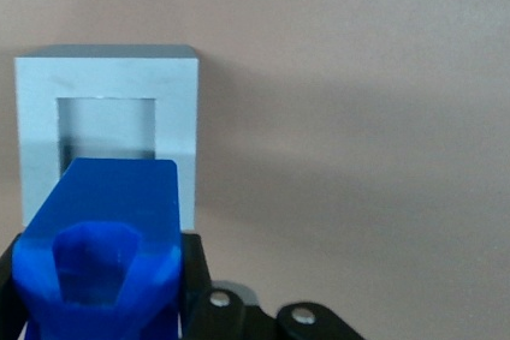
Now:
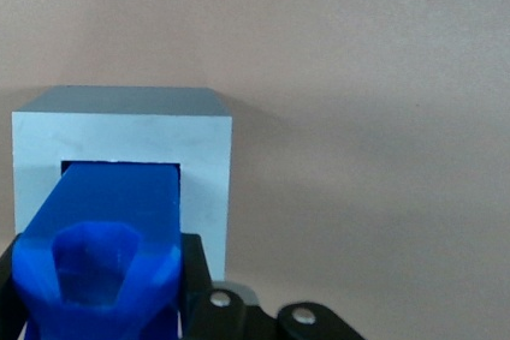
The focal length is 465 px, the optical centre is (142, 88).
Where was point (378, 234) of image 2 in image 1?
[339, 173]
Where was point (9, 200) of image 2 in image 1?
[14, 147]
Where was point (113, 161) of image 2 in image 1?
[101, 99]
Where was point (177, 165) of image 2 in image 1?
[153, 100]
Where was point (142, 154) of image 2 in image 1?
[124, 91]
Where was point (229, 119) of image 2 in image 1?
[195, 61]
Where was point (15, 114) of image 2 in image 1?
[17, 59]
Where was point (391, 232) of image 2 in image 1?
[350, 171]
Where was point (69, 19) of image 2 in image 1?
out of view
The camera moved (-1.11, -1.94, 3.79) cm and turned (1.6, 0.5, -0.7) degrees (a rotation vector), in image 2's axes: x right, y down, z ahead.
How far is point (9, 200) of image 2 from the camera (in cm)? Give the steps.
In image 1: (14, 147)
Lens distortion: small
Without the rotation = (14, 147) rotated by (-1.6, -0.5, 0.7) degrees = (8, 159)
Parallax in y = 159 - 200 = -41 px
Pixels from centre = 159 - 88 = 71 px
Depth = (focal length * move down - pixels from centre * move ahead) / parallax = (465 * (-1.94) - 71 * 3.79) / (-41) = (-902.1 - 269.09) / (-41) = -1171.19 / (-41) = 28.6 cm
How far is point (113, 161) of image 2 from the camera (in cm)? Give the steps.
In image 1: (101, 99)
Lens distortion: small
Without the rotation = (101, 99) rotated by (-1.6, -0.5, 0.7) degrees = (97, 111)
Parallax in y = 111 - 161 = -50 px
Pixels from centre = 111 - 88 = 23 px
Depth = (focal length * move down - pixels from centre * move ahead) / parallax = (465 * (-1.94) - 23 * 3.79) / (-50) = (-902.1 - 87.17) / (-50) = -989.27 / (-50) = 19.8 cm
